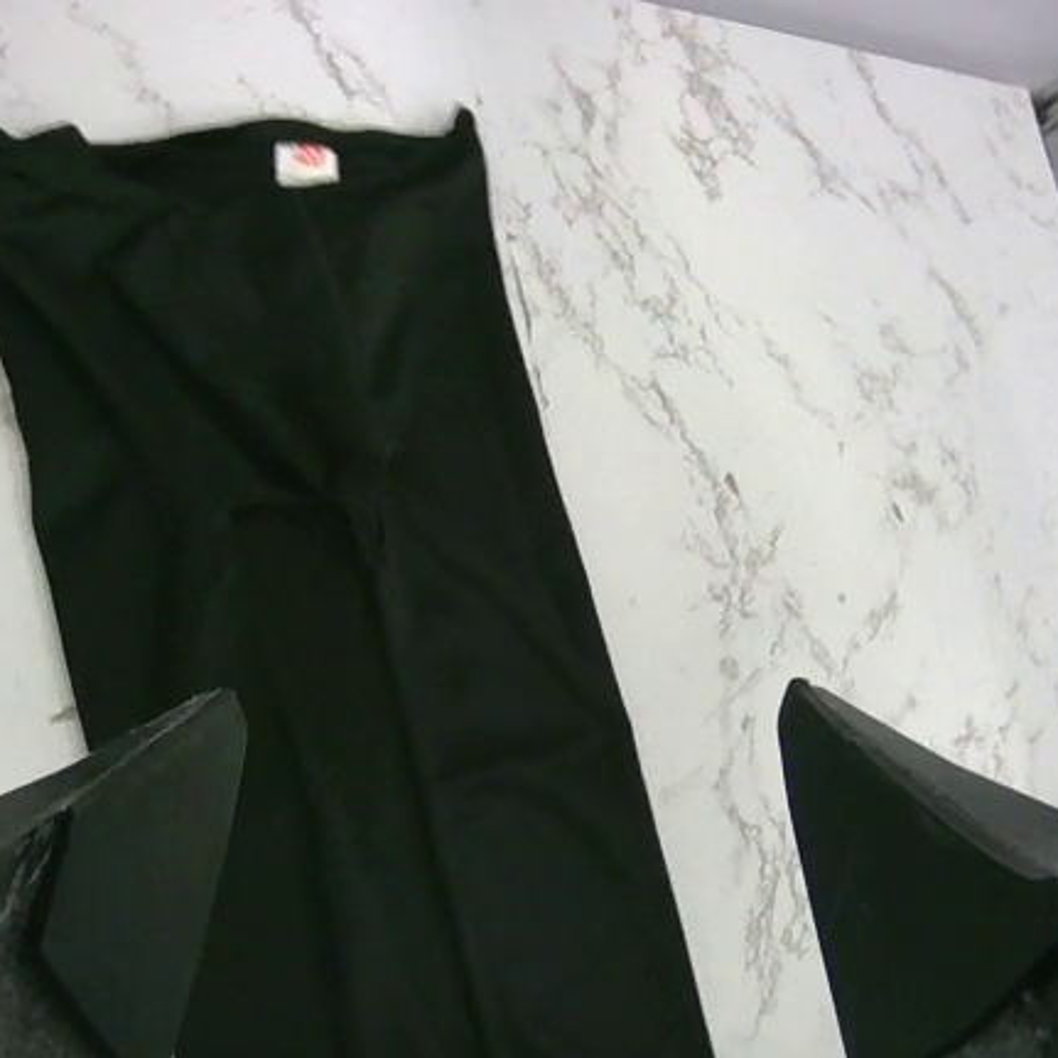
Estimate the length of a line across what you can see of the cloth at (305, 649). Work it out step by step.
Actual span ~ 23.5 cm
Endpoints: (78, 708), (582, 579)
Span in pixels = sqrt((582 - 78)**2 + (708 - 579)**2) = 520 px
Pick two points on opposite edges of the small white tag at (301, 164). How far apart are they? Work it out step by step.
Actual span ~ 3.0 cm
Endpoints: (276, 164), (337, 164)
Span in pixels = 337 - 276 = 61 px
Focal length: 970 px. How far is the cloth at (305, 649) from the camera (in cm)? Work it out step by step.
Distance from the camera = focal length * actual span / span in pixels = 970 * 23.5 / 520 = 43.8 cm
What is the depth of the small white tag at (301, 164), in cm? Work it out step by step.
Distance from the camera = focal length * actual span / span in pixels = 970 * 3.0 / 61 = 47.7 cm
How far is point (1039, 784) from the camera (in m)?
0.60
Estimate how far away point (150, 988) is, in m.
0.11
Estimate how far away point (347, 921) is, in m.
0.39
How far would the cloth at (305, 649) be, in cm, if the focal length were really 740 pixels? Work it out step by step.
Distance from the camera = focal length * actual span / span in pixels = 740 * 23.5 / 520 = 33.4 cm
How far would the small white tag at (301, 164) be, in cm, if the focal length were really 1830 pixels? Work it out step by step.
Distance from the camera = focal length * actual span / span in pixels = 1830 * 3.0 / 61 = 90.0 cm
